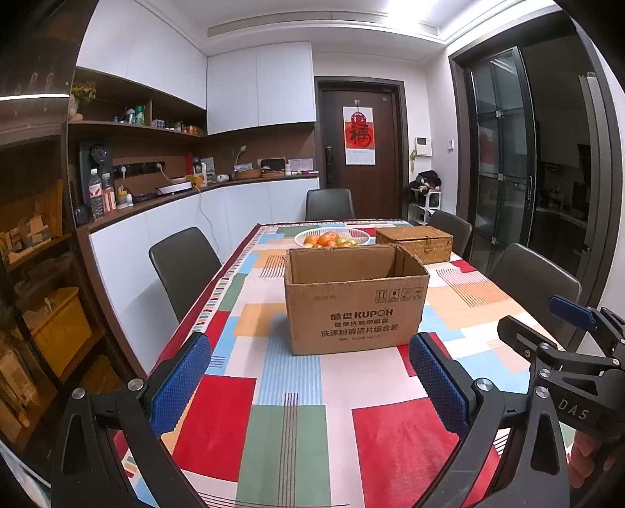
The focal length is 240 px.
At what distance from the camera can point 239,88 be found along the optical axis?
167.5cm

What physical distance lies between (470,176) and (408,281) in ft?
6.49

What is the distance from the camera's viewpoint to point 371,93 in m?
2.09

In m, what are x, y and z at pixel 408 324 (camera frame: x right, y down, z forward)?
(0.172, 0.102, 0.386)

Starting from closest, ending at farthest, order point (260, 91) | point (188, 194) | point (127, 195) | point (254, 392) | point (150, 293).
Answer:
point (254, 392)
point (150, 293)
point (127, 195)
point (188, 194)
point (260, 91)

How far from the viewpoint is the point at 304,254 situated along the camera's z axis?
47.9 cm

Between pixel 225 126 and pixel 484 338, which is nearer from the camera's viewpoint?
pixel 484 338

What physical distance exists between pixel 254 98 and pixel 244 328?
208.0 cm

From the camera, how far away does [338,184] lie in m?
2.52

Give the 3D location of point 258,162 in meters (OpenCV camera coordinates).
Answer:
(-0.520, -1.044, 2.227)

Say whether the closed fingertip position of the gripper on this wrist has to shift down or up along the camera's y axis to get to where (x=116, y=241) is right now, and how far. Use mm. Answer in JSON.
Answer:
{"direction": "up", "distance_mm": 137}

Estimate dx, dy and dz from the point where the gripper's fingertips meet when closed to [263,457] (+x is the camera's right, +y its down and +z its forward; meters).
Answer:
(-0.058, 0.208, 0.099)

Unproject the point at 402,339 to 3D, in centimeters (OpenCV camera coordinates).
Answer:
(16.9, 13.5, 40.2)

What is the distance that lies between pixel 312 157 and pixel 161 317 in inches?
76.80

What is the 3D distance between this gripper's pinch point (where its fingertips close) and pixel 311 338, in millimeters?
273

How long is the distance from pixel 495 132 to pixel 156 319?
100.65 inches

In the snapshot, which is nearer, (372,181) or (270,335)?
(270,335)

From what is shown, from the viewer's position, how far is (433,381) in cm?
8.3

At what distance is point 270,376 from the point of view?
365 mm

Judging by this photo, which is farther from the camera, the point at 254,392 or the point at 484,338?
the point at 484,338

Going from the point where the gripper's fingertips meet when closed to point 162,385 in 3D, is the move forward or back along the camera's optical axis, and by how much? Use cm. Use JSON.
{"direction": "back", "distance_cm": 6.1}

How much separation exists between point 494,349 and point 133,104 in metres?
2.12

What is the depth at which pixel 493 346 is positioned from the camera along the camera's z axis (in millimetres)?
359

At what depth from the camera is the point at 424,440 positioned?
0.751 ft

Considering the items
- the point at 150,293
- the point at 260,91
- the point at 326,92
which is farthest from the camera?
the point at 326,92

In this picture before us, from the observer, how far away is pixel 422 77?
1.82 metres

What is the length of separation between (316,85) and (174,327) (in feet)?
8.07
